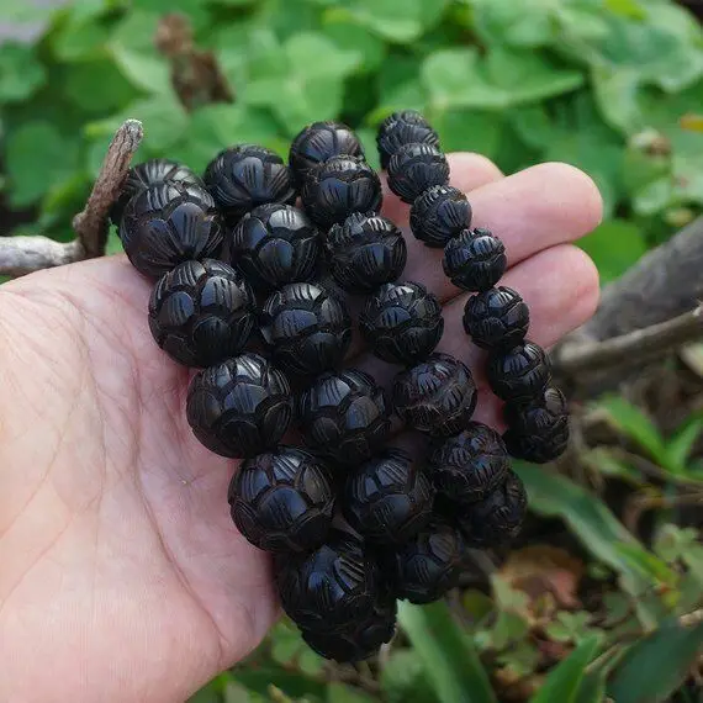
How wide should I open the fingers to get around the round bead near (202, 312)?
Answer: 2.0 cm
How far into the scene is the round bead near (202, 312), counting from the camera?
a: 24.2 cm
b: 14.8 cm
c: 39.4 cm
Answer: a
